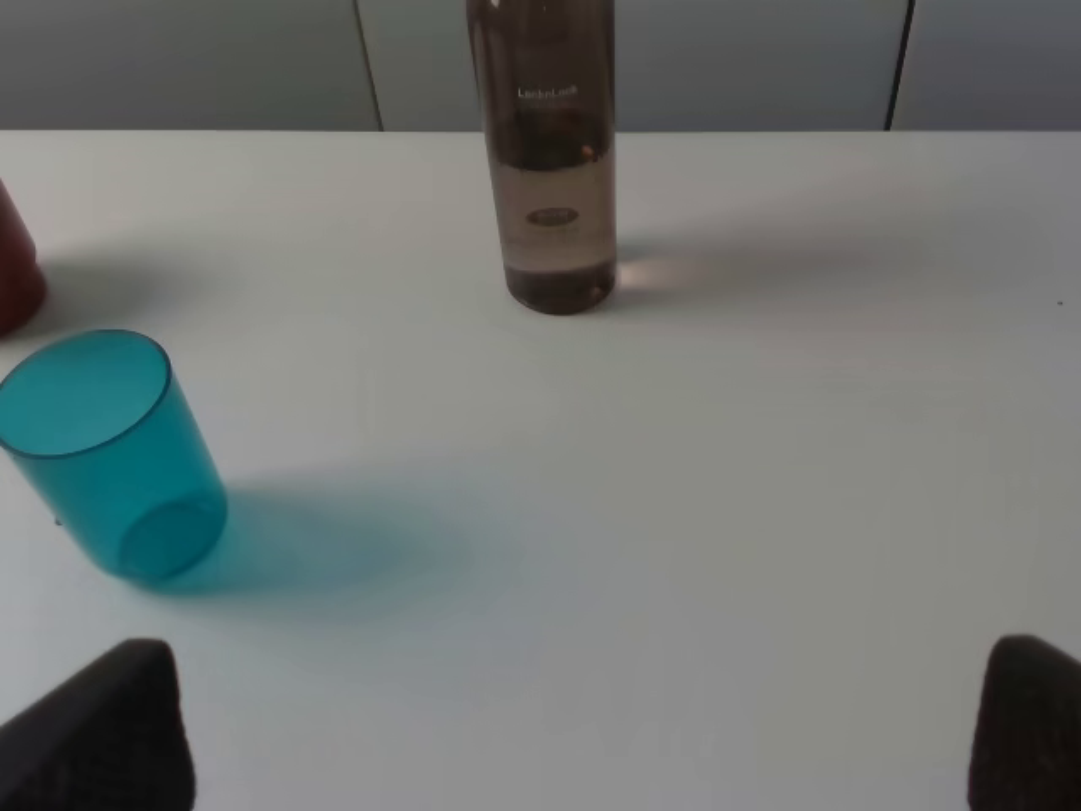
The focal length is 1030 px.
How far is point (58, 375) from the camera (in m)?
0.39
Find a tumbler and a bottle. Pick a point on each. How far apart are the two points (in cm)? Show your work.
Tumbler: at (110, 446), depth ≈ 38.0 cm
Bottle: at (549, 188), depth ≈ 50.5 cm
Offset across the image ≈ 20.3 cm
Depth offset = 50.5 − 38.0 = 12.5 cm
Distance = √(offset across the image² + depth offset²) = √(20.3² + 12.5²) = 23.8 cm
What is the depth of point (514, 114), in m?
0.48
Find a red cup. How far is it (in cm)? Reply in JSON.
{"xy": [14, 261], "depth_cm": 56.0}
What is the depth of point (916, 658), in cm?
41.1
